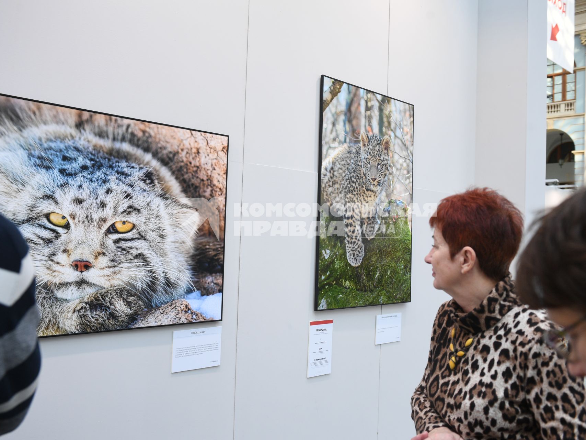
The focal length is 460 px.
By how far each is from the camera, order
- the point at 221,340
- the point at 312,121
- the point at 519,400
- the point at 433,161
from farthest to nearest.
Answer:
the point at 433,161 → the point at 312,121 → the point at 221,340 → the point at 519,400

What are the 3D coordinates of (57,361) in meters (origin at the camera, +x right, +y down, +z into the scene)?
(-1.12, 0.67, 2.20)

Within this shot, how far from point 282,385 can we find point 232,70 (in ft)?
6.78

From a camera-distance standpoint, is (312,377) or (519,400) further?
(312,377)

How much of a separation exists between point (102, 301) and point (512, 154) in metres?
3.94

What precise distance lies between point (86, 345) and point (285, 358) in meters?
1.29

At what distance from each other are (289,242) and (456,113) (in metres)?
2.46

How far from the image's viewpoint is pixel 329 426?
130 inches

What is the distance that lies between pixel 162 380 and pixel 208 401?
335mm

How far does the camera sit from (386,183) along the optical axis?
368 centimetres

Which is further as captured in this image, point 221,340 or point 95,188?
point 221,340

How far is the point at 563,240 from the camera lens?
0.66 m

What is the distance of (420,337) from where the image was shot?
4011 millimetres

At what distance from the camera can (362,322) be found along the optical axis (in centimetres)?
353

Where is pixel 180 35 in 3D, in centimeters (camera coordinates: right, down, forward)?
(-64, -105, 262)

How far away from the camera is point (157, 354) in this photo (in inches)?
98.5

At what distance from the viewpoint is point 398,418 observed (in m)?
3.76

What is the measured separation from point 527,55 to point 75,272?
438cm

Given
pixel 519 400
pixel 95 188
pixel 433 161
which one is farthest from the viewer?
pixel 433 161

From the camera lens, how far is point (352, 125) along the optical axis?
11.3ft

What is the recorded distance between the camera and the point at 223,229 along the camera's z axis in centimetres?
270

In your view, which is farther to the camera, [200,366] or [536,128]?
[536,128]

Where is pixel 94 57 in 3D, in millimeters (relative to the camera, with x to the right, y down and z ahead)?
(-998, -818, 2328)
